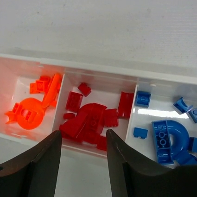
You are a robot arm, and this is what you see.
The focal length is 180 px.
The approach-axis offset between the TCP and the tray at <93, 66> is 77 millimeters.
